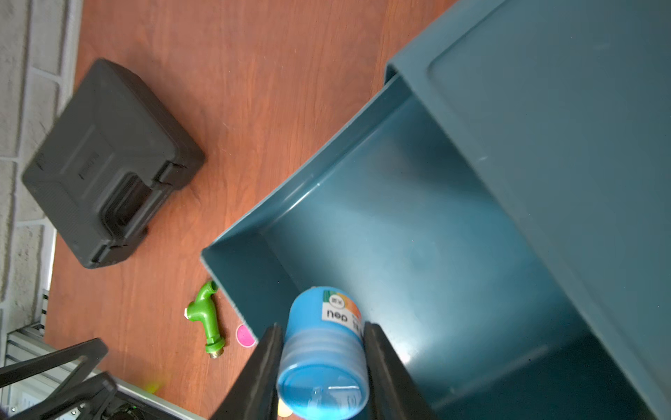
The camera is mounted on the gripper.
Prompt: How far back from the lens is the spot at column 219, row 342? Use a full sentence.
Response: Seen from the camera, the spot at column 219, row 342 lies at a depth of 35.9 cm.

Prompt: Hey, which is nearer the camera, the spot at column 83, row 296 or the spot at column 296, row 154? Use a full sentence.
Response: Measured from the camera, the closer of the spot at column 83, row 296 and the spot at column 296, row 154 is the spot at column 296, row 154.

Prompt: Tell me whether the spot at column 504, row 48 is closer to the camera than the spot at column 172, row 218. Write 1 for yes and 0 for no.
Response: 1

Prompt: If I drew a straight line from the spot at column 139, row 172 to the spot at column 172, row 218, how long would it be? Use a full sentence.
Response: The estimated distance from the spot at column 172, row 218 to the spot at column 139, row 172 is 8.4 cm.

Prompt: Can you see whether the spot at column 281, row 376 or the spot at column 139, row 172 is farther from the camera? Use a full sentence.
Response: Of the spot at column 281, row 376 and the spot at column 139, row 172, the more distant from the viewpoint is the spot at column 139, row 172.

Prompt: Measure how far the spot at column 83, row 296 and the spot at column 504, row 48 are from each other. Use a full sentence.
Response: The actual distance between the spot at column 83, row 296 and the spot at column 504, row 48 is close to 64.2 cm.

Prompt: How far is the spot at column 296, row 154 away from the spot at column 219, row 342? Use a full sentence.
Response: The vector from the spot at column 296, row 154 to the spot at column 219, row 342 has a length of 29.0 cm.

